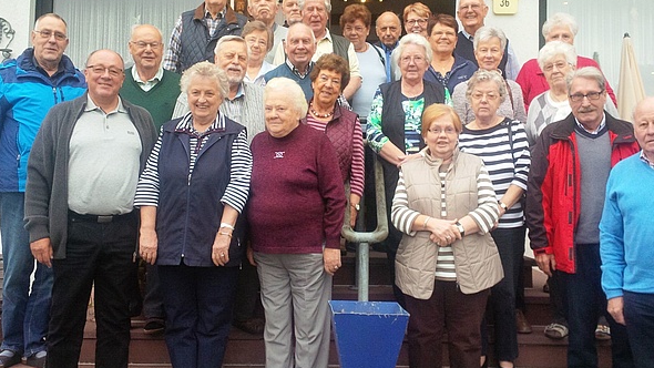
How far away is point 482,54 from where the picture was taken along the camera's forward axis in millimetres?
4134

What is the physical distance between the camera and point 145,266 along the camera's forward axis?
3.94 m

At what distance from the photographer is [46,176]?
3222 mm

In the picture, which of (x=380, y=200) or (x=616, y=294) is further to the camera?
(x=380, y=200)

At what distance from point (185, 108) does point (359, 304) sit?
143 cm

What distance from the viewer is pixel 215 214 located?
3176 mm

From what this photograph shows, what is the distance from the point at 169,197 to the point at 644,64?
579 centimetres

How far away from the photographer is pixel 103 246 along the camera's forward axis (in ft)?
10.6

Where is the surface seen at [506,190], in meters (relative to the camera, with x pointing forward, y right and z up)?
(3.44, 0.97, -0.03)

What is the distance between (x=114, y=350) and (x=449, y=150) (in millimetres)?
2016

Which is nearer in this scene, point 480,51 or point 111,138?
point 111,138

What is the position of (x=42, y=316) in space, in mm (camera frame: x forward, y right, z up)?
(3638, -1593, -742)

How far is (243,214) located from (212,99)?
23.7 inches

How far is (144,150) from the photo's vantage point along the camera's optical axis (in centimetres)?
332

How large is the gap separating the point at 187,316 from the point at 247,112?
115cm

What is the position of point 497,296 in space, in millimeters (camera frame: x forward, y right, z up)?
(3495, 931, -615)

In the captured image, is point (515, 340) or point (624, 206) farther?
point (515, 340)

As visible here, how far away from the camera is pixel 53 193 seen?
319 cm

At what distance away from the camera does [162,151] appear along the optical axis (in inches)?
128

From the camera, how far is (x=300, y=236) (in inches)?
125

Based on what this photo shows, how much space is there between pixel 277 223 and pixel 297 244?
143 millimetres
